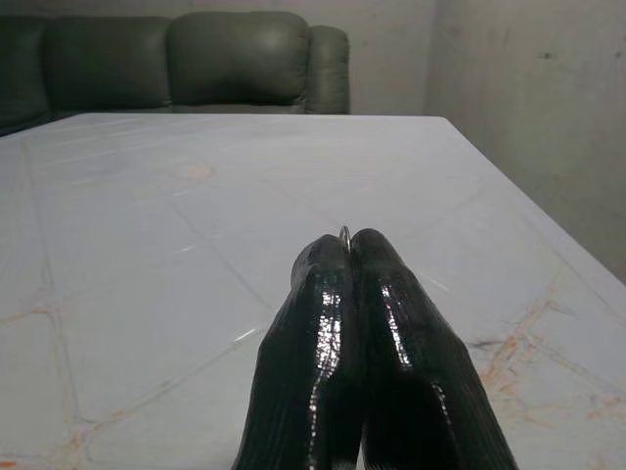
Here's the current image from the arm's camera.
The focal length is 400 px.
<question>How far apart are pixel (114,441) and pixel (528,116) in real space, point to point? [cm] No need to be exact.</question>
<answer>It's about 97 cm.</answer>
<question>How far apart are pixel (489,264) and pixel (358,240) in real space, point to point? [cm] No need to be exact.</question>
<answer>It's about 22 cm.</answer>
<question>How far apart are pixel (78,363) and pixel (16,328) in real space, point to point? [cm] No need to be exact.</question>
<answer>It's about 6 cm.</answer>
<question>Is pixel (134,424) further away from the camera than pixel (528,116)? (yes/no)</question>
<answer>no</answer>
